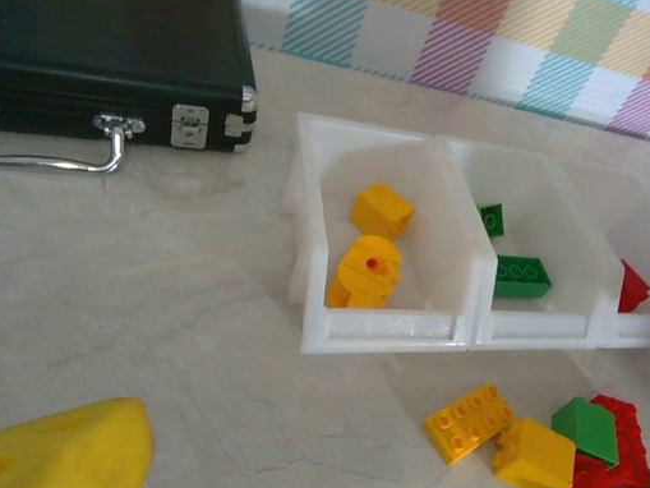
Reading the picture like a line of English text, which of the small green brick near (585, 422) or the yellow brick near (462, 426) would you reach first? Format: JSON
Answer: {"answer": "the yellow brick"}
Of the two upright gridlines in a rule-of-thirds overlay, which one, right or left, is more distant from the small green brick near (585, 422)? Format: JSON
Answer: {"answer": "left"}
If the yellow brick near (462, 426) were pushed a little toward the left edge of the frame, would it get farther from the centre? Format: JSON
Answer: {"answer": "no"}
